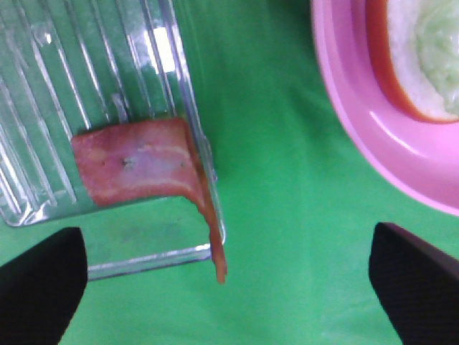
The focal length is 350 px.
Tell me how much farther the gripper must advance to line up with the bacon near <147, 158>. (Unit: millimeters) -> approx. 70 millimeters
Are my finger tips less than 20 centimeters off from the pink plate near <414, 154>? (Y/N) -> Y
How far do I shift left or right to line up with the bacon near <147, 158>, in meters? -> left: 0.04 meters
